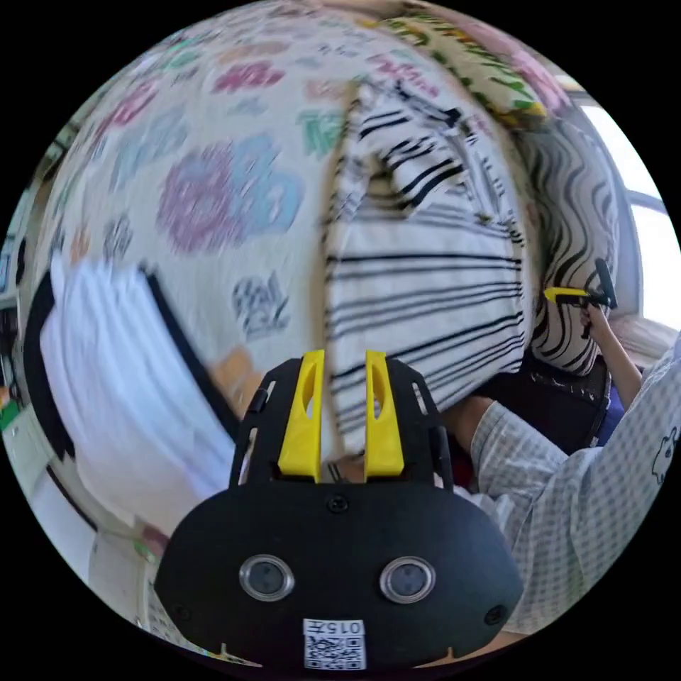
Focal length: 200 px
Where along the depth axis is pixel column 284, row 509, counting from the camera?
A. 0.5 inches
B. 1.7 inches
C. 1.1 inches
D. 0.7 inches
B
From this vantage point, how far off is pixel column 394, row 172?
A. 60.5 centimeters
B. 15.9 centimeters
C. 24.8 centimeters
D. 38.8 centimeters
B
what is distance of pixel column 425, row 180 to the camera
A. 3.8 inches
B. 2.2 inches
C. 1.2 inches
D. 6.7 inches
D
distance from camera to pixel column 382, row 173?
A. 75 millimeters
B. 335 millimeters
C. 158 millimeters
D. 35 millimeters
C
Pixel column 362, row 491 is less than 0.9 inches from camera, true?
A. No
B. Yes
A
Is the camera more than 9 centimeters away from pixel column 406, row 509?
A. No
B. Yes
A
